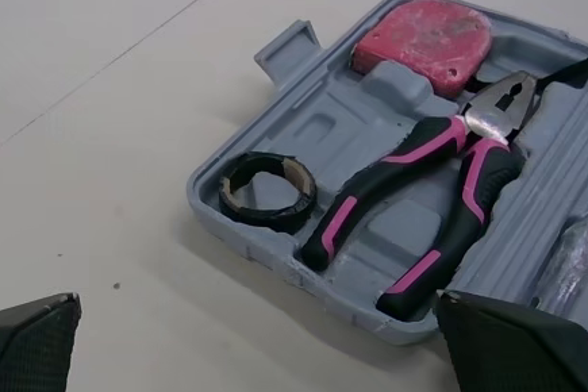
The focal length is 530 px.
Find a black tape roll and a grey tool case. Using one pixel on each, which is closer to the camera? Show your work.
Black tape roll: pixel (289, 218), depth: about 22.1 cm
Grey tool case: pixel (331, 116), depth: about 26.2 cm
Compare the depths: 22.1 < 26.2
Closer: black tape roll
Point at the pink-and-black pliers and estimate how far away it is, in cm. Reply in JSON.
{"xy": [496, 112], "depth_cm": 24.4}
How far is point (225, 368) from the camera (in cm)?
20.2
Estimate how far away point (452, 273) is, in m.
0.203
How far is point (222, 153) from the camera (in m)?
0.238
